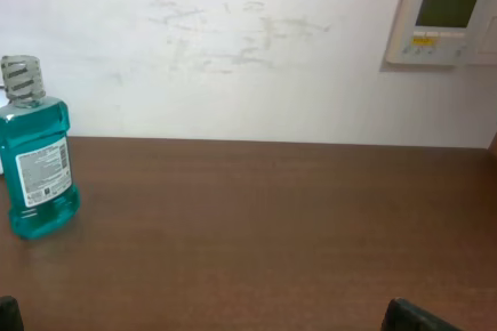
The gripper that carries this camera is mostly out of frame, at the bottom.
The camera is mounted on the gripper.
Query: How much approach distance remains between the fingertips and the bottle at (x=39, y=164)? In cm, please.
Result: That'd be 26 centimetres.
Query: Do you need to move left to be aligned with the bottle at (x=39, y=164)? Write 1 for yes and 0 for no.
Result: 1
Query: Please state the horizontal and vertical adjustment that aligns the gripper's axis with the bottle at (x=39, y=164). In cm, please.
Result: You'd move 16 centimetres left and 6 centimetres down.
